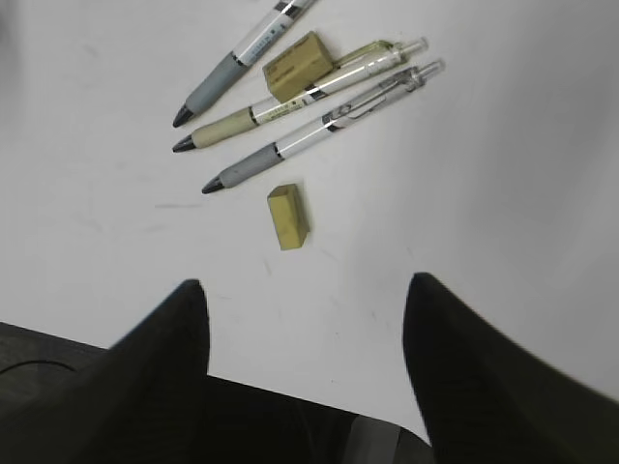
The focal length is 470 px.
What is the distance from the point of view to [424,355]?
0.343 ft

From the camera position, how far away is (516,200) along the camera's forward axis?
0.250 metres

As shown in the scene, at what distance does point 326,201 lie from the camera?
27.0 centimetres

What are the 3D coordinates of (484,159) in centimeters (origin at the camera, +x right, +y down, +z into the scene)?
(8.9, -2.8, 24.6)

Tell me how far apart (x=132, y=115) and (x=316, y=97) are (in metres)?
0.109

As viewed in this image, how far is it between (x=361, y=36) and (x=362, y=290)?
14.3cm

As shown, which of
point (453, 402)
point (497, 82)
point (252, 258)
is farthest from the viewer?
point (252, 258)

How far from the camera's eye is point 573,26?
21.9 centimetres

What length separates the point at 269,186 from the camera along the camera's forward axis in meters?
0.273

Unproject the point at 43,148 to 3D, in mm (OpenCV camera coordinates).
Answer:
(-164, -40, 292)

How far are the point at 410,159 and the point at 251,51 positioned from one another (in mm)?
99

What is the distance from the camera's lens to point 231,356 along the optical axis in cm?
32.2

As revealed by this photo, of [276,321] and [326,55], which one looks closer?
[326,55]

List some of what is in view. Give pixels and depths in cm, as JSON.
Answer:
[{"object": "eraser", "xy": [288, 217], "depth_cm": 25.6}, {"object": "pens", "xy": [290, 146], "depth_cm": 25.9}]

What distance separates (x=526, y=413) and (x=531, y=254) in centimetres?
21.2

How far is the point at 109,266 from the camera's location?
314mm

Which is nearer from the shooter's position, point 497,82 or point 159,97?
point 497,82

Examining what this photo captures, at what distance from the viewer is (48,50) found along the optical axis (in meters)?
0.269
